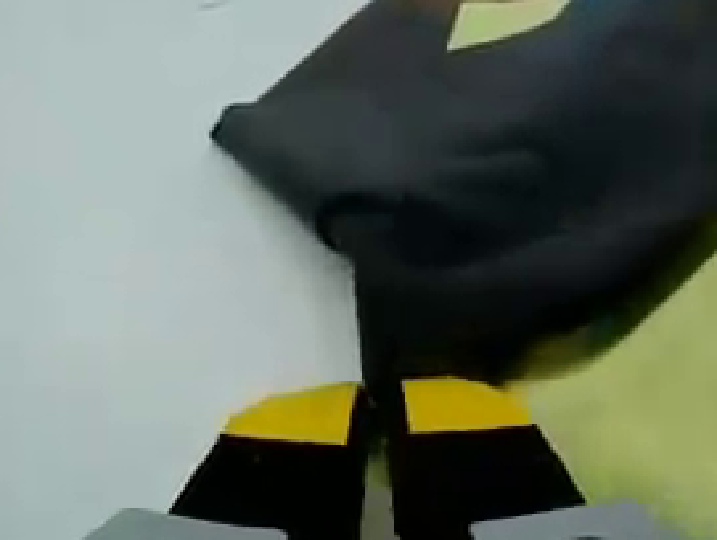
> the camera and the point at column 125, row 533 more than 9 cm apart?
no
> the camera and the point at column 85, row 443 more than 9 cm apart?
yes
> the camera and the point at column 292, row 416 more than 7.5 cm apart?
yes
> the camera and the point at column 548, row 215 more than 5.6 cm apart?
yes
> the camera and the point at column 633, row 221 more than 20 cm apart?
no
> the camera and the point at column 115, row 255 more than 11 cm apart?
yes
